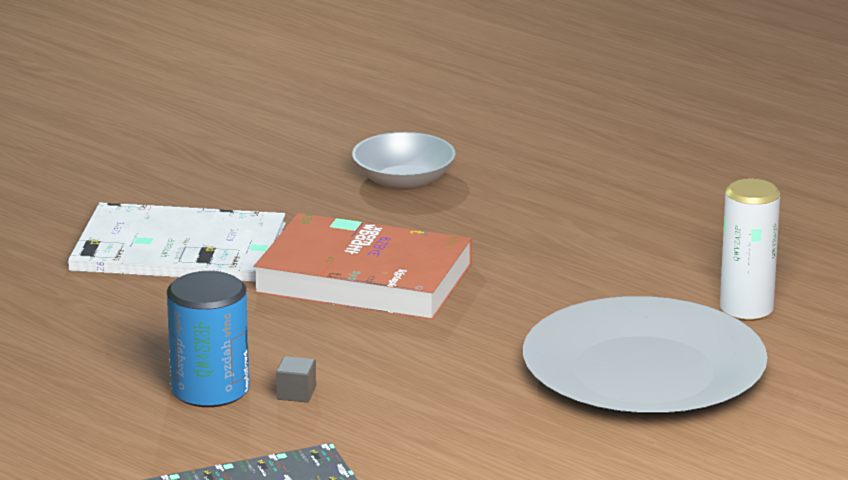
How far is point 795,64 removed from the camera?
345.3 centimetres

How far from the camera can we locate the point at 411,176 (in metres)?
3.100

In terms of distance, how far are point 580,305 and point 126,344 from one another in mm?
445

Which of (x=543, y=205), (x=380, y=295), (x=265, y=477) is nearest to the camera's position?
(x=265, y=477)

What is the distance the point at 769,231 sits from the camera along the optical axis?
2.823 metres

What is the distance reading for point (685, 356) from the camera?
109.88 inches

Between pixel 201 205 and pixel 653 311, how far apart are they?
1.769 feet

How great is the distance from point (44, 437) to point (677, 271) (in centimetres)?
69.3

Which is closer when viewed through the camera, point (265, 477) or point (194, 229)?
point (265, 477)

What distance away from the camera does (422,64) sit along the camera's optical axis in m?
3.454

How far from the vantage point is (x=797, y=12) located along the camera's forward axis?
360.2 cm

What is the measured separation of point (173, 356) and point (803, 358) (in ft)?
1.987

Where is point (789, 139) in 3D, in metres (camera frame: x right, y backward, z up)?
(0.410, -3.257, 0.113)

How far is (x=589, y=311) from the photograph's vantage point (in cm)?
284.4

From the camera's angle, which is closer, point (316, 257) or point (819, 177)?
point (316, 257)

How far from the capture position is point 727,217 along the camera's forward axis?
2829 mm

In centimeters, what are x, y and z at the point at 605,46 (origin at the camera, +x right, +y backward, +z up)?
(21.9, -350.4, 23.3)
